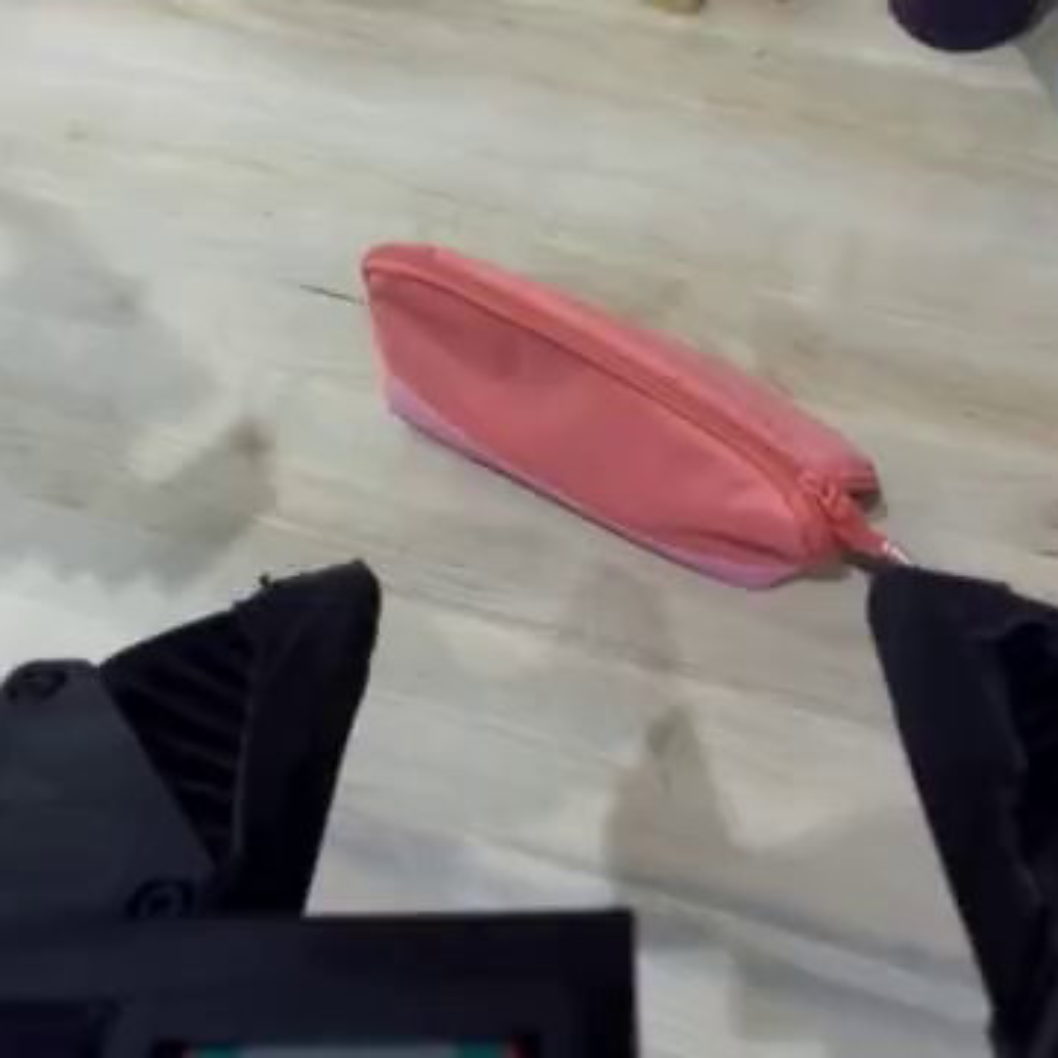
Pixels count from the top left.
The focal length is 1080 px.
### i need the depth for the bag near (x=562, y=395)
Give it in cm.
41.9 cm

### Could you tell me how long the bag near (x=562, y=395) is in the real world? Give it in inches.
9.5 in

